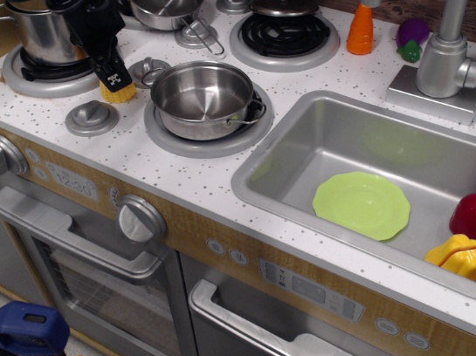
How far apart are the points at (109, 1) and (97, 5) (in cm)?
1.2
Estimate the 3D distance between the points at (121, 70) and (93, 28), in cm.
4.7
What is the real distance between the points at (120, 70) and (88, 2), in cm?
7.2
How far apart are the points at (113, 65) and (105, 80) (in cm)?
1.9
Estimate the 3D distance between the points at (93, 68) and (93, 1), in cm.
6.4
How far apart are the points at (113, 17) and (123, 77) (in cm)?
6.6
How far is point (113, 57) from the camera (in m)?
0.515
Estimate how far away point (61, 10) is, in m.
0.470
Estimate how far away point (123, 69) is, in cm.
52.9
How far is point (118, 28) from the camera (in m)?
0.512
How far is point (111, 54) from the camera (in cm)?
51.7
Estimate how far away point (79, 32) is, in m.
0.498
